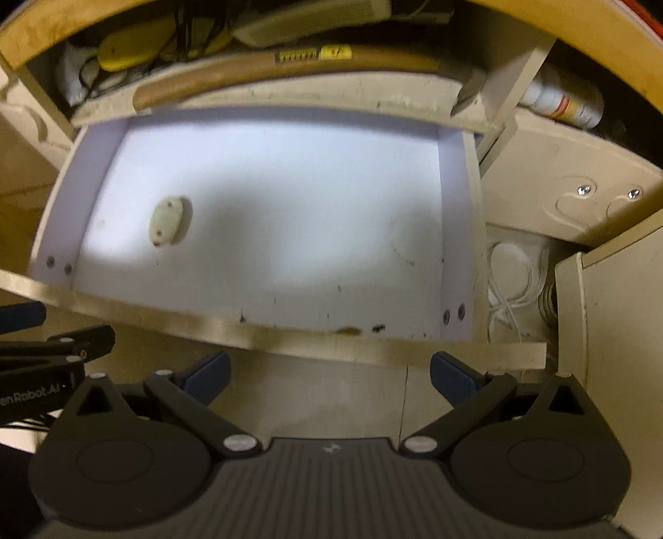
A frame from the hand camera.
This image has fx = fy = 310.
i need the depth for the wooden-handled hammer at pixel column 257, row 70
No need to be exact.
0.19 metres.

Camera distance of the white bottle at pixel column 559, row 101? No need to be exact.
0.18 metres.

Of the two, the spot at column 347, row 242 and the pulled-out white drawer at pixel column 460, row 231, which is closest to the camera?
The pulled-out white drawer at pixel column 460, row 231.

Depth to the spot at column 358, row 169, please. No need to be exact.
0.28 metres.

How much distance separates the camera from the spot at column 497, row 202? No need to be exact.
0.27 metres.

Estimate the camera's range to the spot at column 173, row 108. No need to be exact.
0.20 metres.

